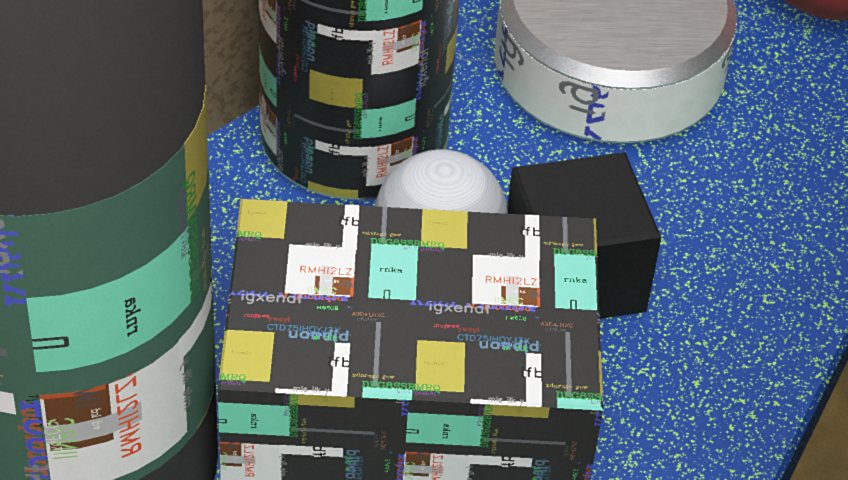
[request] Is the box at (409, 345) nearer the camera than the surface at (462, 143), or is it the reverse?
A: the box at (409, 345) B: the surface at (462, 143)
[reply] A
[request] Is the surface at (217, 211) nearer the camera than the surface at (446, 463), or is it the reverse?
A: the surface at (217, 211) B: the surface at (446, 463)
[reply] B
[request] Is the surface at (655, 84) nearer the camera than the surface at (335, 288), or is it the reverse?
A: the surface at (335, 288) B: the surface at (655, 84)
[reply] A
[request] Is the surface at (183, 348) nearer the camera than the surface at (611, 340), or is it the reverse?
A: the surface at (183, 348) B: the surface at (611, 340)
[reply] A
